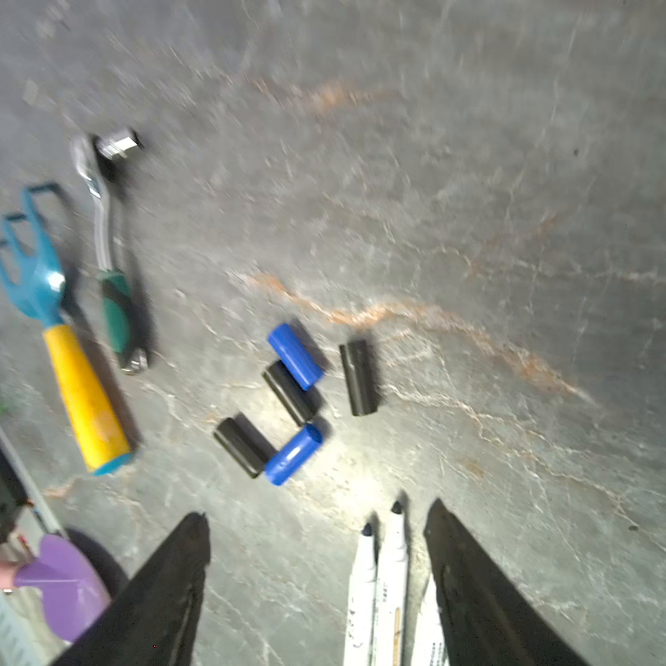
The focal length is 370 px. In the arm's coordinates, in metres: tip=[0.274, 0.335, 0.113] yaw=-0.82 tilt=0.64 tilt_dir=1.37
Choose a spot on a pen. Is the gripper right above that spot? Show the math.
Pen: at (362, 579)
Going straight down, the gripper lands at: (393, 435)
Gap right in the picture ≈ -0.014 m
Gap up in the picture ≈ -0.063 m
Picture right, in the arm's axes = (cos(yaw), sin(yaw)) = (cos(-0.82), sin(-0.82)) = (0.682, -0.731)
Picture up, in the arm's axes = (-sin(yaw), cos(yaw)) = (0.731, 0.682)
Move = gap right * picture right + gap up * picture up = -0.014 * (0.682, -0.731) + (-0.063) * (0.731, 0.682) = (-0.056, -0.033) m
New position = tip + move = (0.274, 0.335) + (-0.056, -0.033) = (0.218, 0.302) m
Length of the move = sqrt((-0.056)^2 + (-0.033)^2) = 0.065 m
Lined up (within 0.02 m)? 0.065 >= 0.02, so no
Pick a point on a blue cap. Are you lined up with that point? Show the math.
Blue cap: at (295, 357)
Going straight down, the gripper lands at: (393, 435)
Gap right in the picture ≈ -0.049 m
Gap up in the picture ≈ 0.036 m
Picture right, in the arm's axes = (cos(yaw), sin(yaw)) = (cos(-0.82), sin(-0.82)) = (0.682, -0.731)
Picture up, in the arm's axes = (-sin(yaw), cos(yaw)) = (0.731, 0.682)
Move = gap right * picture right + gap up * picture up = -0.049 * (0.682, -0.731) + 0.036 * (0.731, 0.682) = (-0.007, 0.060) m
New position = tip + move = (0.274, 0.335) + (-0.007, 0.060) = (0.267, 0.395) m
Length of the move = sqrt((-0.007)^2 + 0.060^2) = 0.060 m
Lined up (within 0.02 m)? 0.060 >= 0.02, so no
